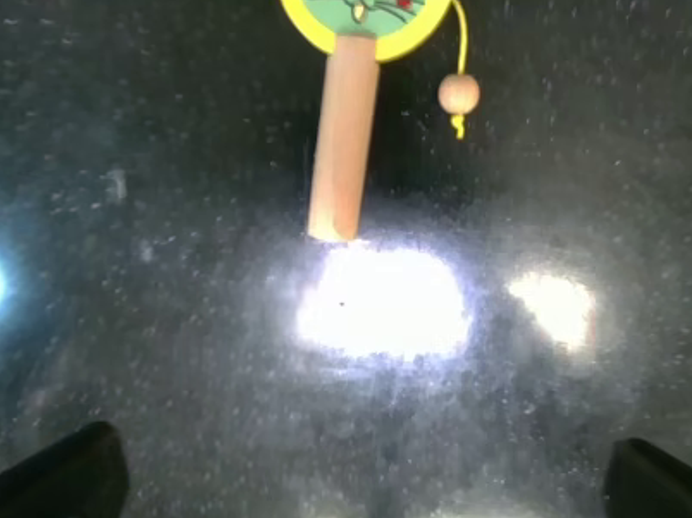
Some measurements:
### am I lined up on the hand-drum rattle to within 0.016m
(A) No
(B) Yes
A

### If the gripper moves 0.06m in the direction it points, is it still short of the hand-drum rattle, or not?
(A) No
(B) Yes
B

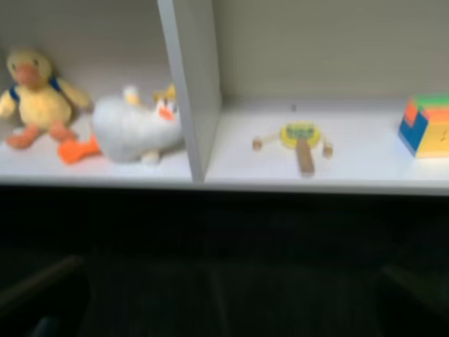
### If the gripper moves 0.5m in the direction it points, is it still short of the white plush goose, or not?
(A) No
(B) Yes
A

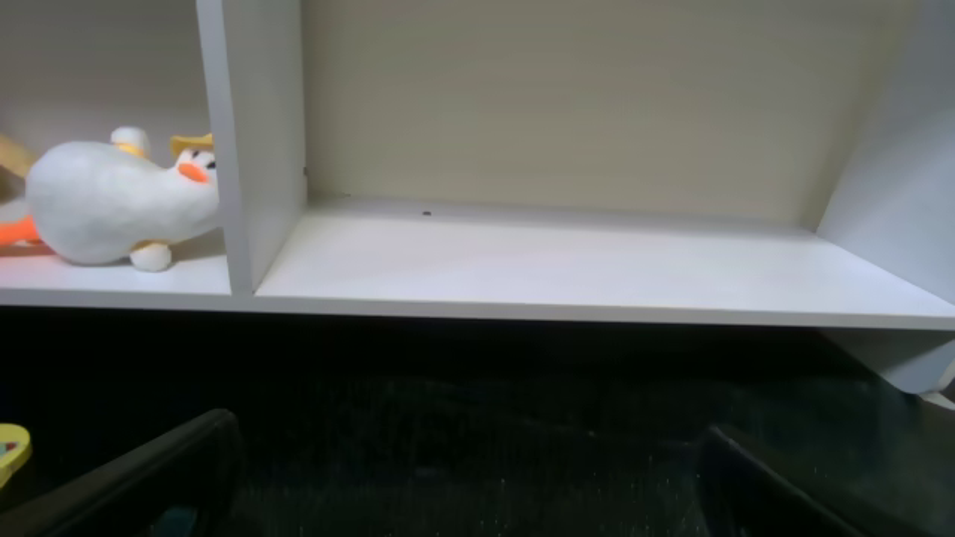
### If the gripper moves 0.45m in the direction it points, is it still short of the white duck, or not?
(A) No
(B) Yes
A

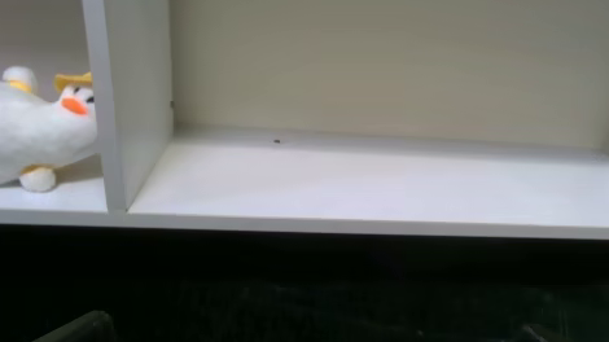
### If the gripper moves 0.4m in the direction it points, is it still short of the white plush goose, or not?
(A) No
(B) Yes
A

